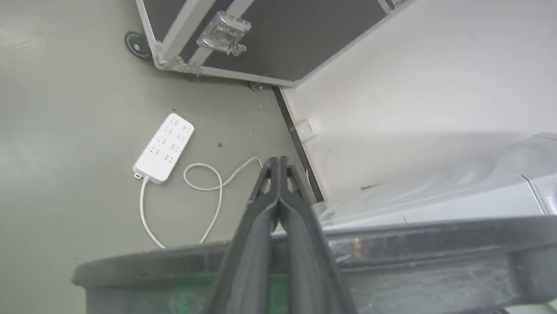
Question: Guess how far the point at (51, 132) is from the lens. Use millimeters.
Answer: 562 mm

Question: Quick one: the white power strip at (163, 148) or the point at (239, 87), which is farther out from the camera?
Answer: the point at (239, 87)

Question: Relative to the camera, is the point at (48, 169) nearer than the point at (164, 195)?
Answer: yes

Question: Which is nearer to us in this shot, the point at (214, 221) or the point at (74, 133)?
Answer: the point at (74, 133)

Question: Distance of the point at (100, 157) from the lens? Use millimeters.
Answer: 620 mm

